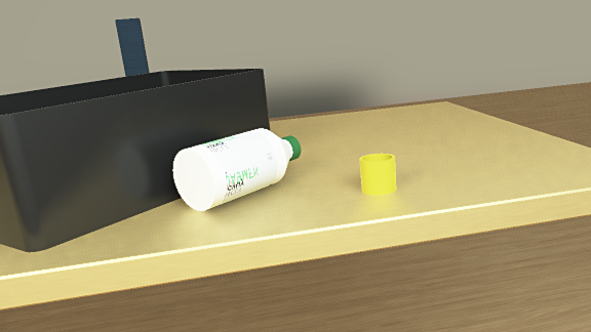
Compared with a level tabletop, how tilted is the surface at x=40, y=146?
roughly 90 degrees

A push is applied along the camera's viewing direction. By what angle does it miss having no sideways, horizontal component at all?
roughly 76 degrees

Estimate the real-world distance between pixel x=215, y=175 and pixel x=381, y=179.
roughly 170 millimetres

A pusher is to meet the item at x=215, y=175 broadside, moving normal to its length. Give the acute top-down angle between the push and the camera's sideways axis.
roughly 43 degrees

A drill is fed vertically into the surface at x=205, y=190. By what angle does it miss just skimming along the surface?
roughly 0 degrees

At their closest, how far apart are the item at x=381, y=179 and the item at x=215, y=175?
roughly 90 millimetres

